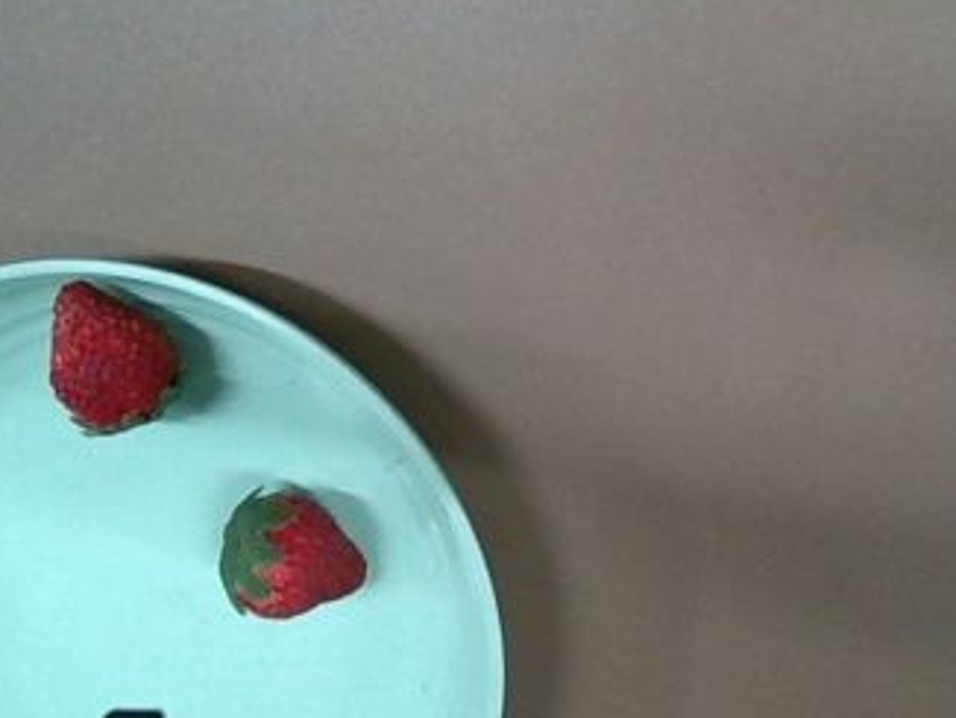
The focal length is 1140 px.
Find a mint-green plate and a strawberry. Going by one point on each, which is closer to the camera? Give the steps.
Mint-green plate: at (1, 578), depth ≈ 32.1 cm
Strawberry: at (288, 561), depth ≈ 27.5 cm
Depths: 27.5 < 32.1
Answer: strawberry
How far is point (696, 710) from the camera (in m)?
0.302
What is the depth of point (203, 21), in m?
0.274
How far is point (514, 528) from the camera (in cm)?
29.6
